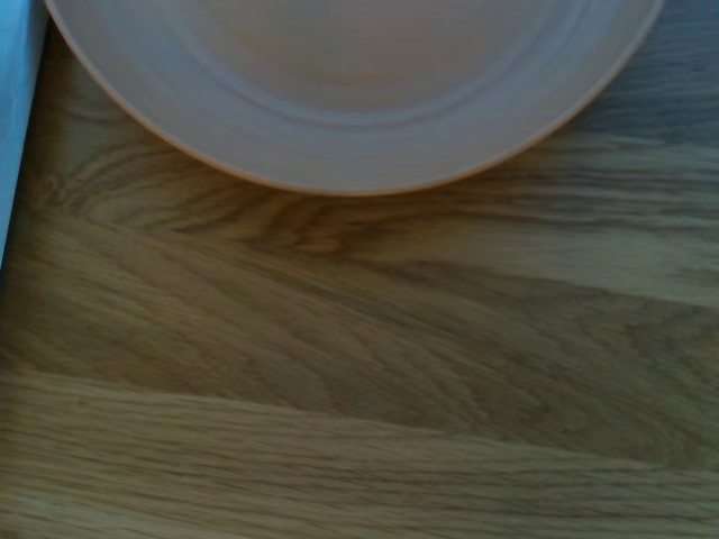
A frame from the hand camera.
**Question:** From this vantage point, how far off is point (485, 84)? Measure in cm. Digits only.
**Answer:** 25.3

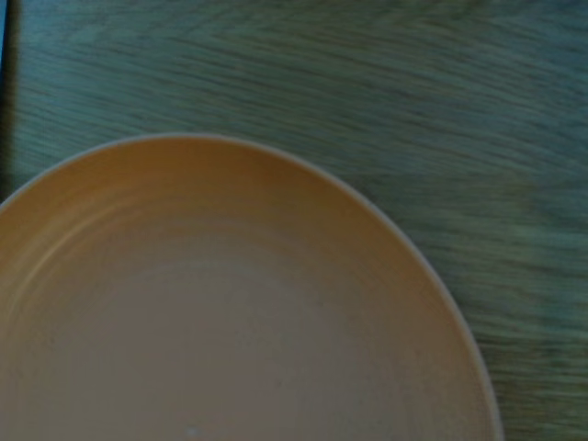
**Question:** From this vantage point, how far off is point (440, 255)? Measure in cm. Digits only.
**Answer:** 17.6

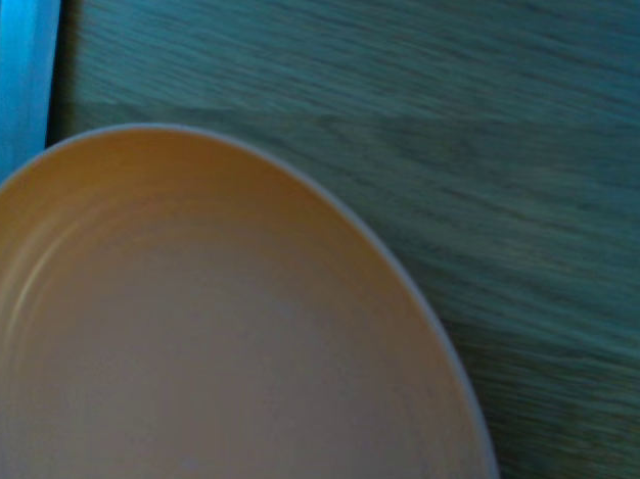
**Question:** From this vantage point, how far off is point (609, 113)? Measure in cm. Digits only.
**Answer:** 13.7

